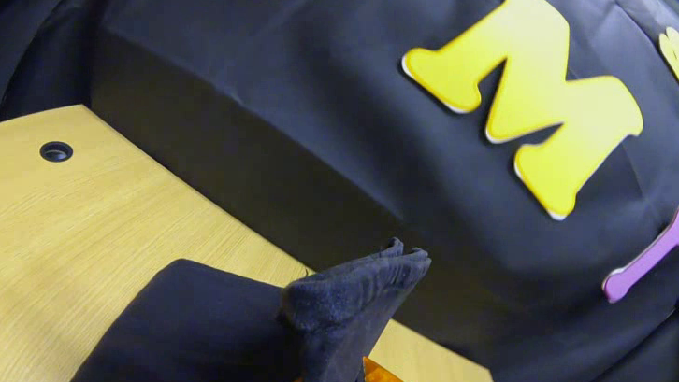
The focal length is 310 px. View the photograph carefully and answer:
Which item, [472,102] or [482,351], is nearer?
[472,102]

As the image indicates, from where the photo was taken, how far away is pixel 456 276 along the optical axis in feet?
1.586

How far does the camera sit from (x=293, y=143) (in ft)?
1.372

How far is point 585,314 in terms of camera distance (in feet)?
1.518

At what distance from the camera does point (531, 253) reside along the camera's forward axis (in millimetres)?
443

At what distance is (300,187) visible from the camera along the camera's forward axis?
17.73 inches

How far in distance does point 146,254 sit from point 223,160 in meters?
0.207

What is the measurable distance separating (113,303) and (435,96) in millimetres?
477

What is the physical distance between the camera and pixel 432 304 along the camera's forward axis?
51.2 centimetres

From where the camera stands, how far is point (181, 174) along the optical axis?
0.468 m

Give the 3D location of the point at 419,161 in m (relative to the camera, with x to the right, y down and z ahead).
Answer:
(0.113, -0.051, 0.413)

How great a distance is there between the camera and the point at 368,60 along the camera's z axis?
37.0 cm

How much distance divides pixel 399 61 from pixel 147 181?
429 mm

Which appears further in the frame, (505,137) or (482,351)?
(482,351)

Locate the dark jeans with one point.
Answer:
(199, 350)

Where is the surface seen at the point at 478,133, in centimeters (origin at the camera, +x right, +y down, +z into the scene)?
(19.6, -10.2, 38.8)

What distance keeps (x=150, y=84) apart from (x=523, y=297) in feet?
2.724

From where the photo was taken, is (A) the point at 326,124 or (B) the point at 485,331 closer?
(A) the point at 326,124

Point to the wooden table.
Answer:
(3, 257)
